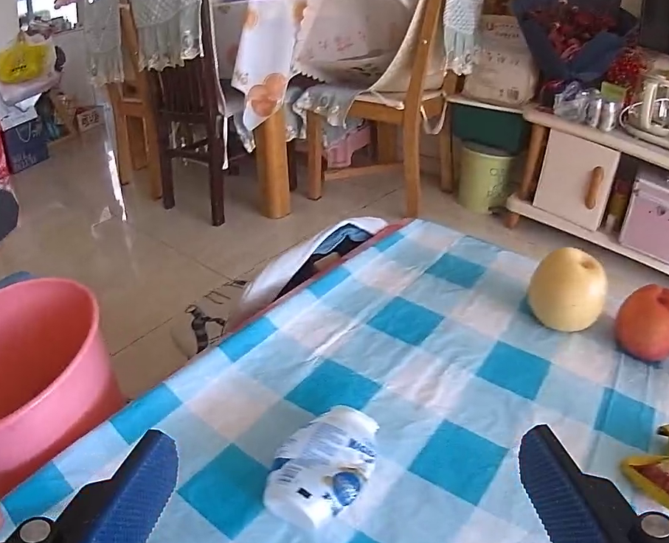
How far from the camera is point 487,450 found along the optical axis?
299 millimetres

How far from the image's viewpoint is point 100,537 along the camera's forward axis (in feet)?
0.220

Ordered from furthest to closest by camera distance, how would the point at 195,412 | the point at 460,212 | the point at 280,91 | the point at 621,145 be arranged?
the point at 460,212 > the point at 280,91 > the point at 621,145 > the point at 195,412

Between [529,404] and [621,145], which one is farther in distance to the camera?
[621,145]

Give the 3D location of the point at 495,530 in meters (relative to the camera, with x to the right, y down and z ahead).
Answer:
(0.103, 0.165, 0.244)

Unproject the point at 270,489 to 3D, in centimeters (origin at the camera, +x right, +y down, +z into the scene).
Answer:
(-4.0, 13.0, 24.8)

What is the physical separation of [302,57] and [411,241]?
3.646 ft

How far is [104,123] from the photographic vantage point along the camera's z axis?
3216 millimetres

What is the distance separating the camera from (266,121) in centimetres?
145.5

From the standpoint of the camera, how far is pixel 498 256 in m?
0.534

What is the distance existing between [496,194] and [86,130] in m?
3.108

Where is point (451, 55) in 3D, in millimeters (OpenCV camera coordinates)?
(367, -702, 1313)

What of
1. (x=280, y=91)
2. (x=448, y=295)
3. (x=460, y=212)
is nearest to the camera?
(x=448, y=295)

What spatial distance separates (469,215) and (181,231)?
1068 millimetres

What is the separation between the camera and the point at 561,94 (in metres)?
1.227

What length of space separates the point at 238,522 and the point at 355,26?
1.499 metres

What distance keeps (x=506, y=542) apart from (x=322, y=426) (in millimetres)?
146

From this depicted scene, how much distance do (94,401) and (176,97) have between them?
1.401m

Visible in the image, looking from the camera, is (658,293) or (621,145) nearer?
(658,293)

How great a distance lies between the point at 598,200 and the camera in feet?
4.234

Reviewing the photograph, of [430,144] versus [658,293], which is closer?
[658,293]

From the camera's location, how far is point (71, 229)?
1696mm

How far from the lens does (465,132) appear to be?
63.42 inches
